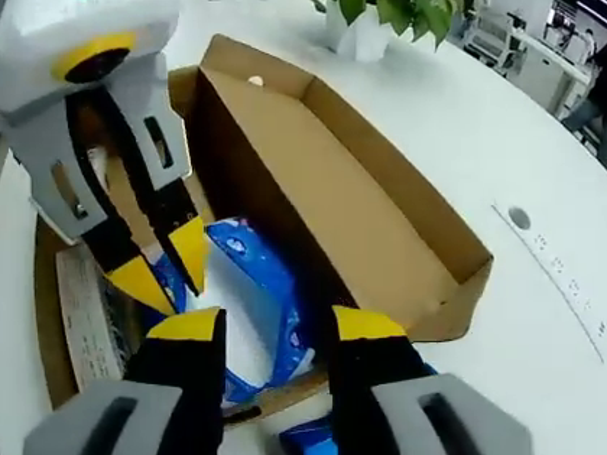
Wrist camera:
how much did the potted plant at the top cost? Can't tell from the photo.
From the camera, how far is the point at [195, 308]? 17.2 cm
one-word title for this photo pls Packing
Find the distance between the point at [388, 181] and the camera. 29.2 cm
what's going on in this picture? Gripper fingers with yellow tips are around an open brown cardboard box holding a blue and white packet, on a white table with a potted plant behind.
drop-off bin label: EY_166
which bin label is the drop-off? EY_166
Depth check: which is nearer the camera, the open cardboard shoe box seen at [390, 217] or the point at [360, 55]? The open cardboard shoe box seen at [390, 217]
